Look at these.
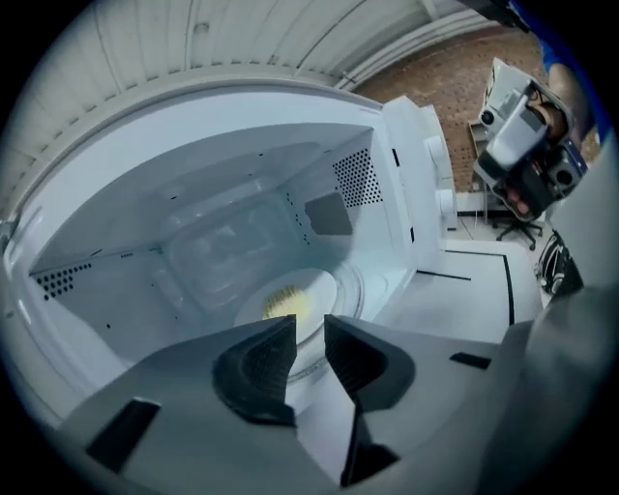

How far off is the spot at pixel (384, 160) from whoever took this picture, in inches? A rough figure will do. 5 in
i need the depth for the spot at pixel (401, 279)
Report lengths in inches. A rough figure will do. 6 in
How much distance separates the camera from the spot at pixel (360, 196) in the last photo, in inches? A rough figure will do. 7 in
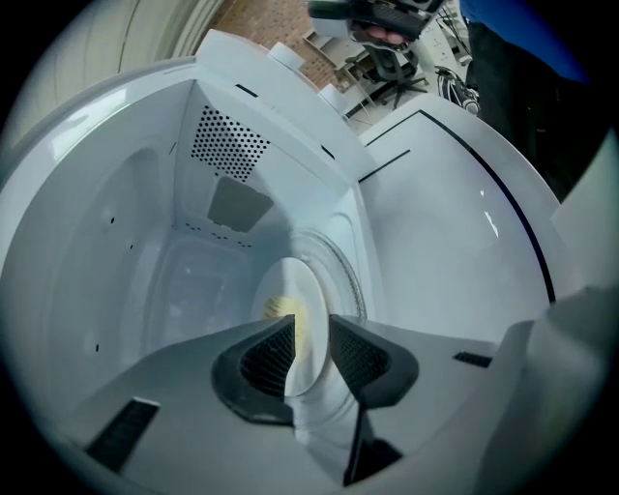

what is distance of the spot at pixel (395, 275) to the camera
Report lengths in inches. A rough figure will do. 5 in
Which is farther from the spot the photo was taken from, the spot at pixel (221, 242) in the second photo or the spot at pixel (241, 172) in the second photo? the spot at pixel (221, 242) in the second photo
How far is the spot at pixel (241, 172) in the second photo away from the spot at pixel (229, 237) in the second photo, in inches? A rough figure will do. 6 in
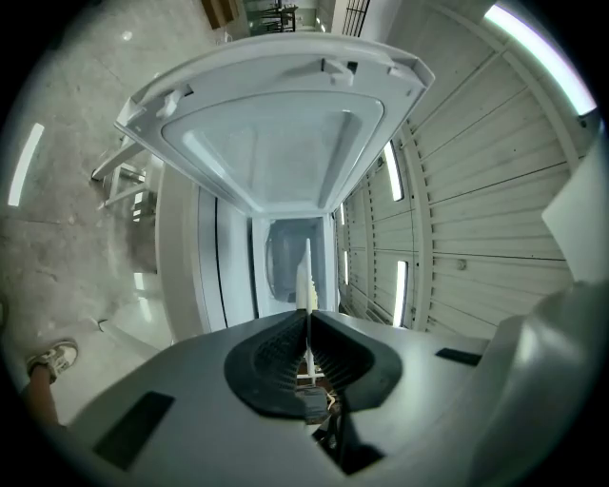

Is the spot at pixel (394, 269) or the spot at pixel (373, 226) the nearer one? the spot at pixel (394, 269)
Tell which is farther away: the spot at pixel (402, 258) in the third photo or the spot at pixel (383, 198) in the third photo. the spot at pixel (383, 198) in the third photo
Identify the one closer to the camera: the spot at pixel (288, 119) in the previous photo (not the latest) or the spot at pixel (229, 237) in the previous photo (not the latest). the spot at pixel (288, 119) in the previous photo (not the latest)
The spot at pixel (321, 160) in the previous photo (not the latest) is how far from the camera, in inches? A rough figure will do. 5 in
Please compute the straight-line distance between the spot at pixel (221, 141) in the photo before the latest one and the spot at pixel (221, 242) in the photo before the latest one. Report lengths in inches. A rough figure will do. 8 in
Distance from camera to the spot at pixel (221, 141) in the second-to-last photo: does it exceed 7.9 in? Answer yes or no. no
